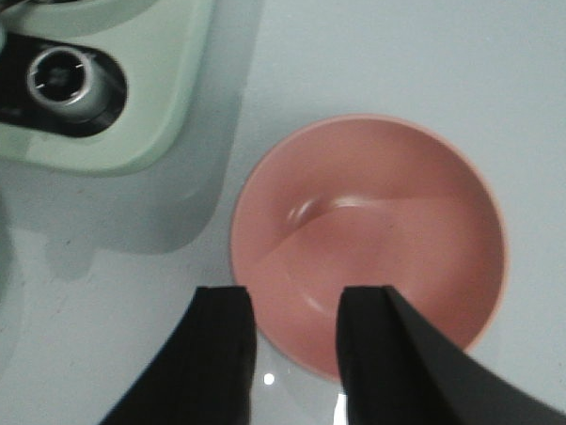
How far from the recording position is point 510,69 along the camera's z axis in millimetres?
296

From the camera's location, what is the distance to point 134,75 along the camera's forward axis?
0.244 meters

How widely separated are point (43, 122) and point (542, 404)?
0.248 meters

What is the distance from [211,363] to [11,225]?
26.8 centimetres

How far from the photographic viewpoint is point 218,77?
0.306 m

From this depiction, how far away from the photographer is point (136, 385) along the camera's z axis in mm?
77

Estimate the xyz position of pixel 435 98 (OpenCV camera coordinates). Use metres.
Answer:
(0.099, -0.074, 0.295)

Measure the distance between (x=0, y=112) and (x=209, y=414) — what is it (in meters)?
0.235

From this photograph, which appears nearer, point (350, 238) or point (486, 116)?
point (350, 238)

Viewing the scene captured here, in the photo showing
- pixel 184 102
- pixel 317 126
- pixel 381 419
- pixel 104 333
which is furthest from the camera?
pixel 104 333

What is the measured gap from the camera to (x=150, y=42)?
246 millimetres

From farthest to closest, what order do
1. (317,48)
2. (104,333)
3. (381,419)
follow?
1. (317,48)
2. (104,333)
3. (381,419)

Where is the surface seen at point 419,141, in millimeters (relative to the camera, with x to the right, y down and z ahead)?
(71, -37, 238)

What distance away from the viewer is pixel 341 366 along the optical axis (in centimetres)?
10.2

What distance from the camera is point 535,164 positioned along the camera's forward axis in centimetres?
28.6

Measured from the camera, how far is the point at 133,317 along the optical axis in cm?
28.5

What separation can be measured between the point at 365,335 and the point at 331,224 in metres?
0.184

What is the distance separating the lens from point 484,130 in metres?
0.291

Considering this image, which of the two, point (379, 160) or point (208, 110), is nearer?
point (379, 160)

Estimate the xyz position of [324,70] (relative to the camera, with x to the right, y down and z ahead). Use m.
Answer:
(0.028, -0.094, 0.302)

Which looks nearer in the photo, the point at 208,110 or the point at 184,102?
the point at 184,102

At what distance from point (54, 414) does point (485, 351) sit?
0.255 meters

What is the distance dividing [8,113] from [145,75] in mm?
73
